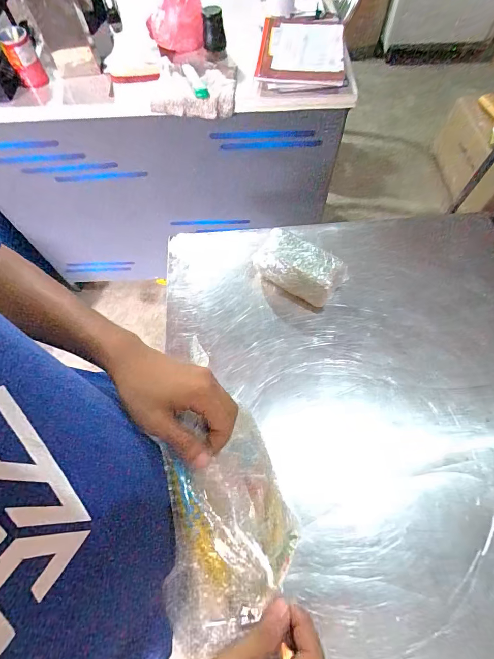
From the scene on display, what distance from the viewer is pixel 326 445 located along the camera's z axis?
0.59 meters

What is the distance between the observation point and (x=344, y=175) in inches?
73.96

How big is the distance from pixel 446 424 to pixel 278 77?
84.2 centimetres

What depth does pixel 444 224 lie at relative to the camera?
73.9 cm

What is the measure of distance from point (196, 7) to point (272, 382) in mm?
981

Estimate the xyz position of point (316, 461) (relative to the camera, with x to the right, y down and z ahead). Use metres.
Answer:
(0.120, 0.227, 0.578)

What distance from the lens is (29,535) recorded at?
17.4 centimetres

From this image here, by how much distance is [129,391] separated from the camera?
1.003 ft

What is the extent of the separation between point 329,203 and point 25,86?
51.89 inches

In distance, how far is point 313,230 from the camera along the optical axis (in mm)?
761

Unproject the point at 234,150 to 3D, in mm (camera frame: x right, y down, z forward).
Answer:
(-38, -523, 978)

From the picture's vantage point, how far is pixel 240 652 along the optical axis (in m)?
0.27

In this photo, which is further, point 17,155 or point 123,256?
point 123,256

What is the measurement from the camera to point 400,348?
0.65 meters

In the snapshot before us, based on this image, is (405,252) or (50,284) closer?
(50,284)

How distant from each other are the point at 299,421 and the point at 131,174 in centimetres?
91.5

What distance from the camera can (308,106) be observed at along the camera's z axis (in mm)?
807

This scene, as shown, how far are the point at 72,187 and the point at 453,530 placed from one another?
1.32m

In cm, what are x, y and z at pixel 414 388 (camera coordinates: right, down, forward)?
(30.5, 10.7, 60.8)

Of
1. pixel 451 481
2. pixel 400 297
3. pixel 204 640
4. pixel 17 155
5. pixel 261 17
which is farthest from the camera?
pixel 261 17

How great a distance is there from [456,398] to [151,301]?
1.30 m

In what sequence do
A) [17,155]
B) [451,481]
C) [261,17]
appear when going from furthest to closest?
1. [261,17]
2. [17,155]
3. [451,481]

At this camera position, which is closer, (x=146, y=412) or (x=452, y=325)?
(x=146, y=412)
